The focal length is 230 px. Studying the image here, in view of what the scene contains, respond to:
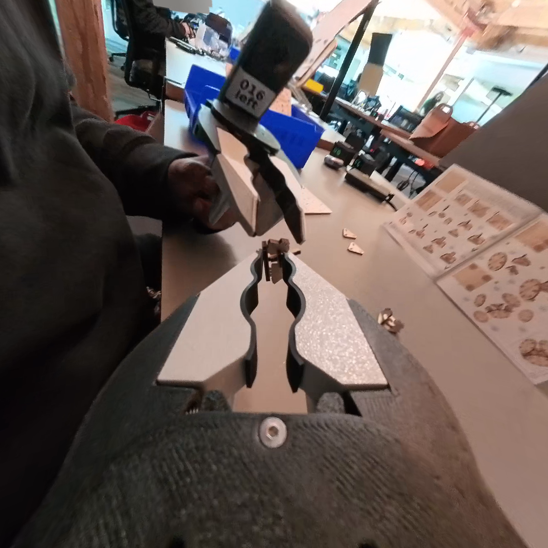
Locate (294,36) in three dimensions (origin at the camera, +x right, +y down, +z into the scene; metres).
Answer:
(0.016, -0.184, 0.178)

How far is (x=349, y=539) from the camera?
0.037m

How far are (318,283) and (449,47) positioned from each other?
7420 millimetres

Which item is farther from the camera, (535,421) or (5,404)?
(535,421)

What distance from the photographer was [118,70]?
2850 mm

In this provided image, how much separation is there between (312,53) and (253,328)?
1.476 metres

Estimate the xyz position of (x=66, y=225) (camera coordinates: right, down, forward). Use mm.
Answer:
(-153, -36, 170)

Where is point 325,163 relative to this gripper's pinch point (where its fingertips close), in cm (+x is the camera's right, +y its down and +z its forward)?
(16.2, -33.4, 57.4)

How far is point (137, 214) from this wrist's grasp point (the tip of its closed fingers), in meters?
0.204

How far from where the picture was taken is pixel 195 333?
0.078m

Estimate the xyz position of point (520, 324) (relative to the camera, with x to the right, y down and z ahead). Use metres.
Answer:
(0.347, 0.072, 0.324)

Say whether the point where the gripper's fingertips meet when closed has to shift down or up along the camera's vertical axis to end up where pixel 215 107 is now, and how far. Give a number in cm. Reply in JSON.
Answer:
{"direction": "up", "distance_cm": 12.4}

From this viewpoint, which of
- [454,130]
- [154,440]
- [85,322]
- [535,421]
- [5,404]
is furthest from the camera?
[454,130]

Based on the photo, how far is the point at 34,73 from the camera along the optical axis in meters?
0.162

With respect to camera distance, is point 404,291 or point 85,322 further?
point 404,291

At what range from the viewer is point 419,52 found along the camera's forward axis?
482.7cm

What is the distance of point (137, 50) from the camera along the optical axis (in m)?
1.761

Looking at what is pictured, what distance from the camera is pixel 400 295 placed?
0.343 metres

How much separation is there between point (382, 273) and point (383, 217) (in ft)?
0.848

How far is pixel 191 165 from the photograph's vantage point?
22.9cm

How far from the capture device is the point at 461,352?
299 millimetres

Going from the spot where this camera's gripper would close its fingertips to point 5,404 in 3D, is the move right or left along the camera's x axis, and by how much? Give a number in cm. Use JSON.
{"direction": "left", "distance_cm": 14.0}

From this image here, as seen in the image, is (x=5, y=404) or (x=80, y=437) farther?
(x=5, y=404)

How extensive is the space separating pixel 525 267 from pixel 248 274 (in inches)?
17.38

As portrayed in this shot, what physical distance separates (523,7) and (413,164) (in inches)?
211.75

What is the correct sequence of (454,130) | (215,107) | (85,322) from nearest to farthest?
(85,322) < (215,107) < (454,130)

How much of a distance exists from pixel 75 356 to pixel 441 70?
7332 mm
